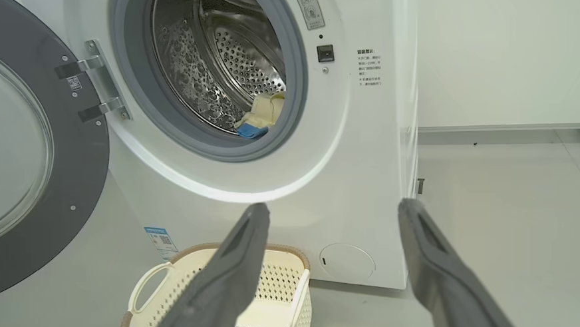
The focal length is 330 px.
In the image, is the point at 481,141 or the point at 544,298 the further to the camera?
the point at 481,141

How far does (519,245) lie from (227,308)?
79.0 centimetres

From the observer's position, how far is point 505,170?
2.952 feet

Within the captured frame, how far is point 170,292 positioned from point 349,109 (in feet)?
1.560

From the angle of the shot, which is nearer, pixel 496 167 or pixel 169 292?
pixel 169 292

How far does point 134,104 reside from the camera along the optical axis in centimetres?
61.8

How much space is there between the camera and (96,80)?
0.587 metres

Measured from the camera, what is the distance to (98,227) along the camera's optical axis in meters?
1.141

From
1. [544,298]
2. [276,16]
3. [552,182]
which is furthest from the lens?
[552,182]

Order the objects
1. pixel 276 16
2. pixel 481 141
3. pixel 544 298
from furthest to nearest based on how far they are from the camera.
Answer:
pixel 481 141, pixel 544 298, pixel 276 16

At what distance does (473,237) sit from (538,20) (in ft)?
2.103

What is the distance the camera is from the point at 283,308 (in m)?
0.656

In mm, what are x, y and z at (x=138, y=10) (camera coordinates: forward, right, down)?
(548, -239, -241)

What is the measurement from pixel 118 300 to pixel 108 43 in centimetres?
58.2

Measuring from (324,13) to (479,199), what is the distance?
675 mm

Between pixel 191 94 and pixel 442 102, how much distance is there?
2.547 ft

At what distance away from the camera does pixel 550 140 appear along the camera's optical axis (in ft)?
3.239

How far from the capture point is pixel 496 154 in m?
0.986

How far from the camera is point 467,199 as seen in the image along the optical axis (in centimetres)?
82.5

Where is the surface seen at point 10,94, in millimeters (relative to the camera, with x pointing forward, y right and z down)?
(490, -384, -95)

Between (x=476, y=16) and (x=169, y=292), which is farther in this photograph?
(x=476, y=16)

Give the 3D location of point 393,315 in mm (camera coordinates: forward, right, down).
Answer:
(591, 192, 286)

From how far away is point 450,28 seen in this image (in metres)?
0.912
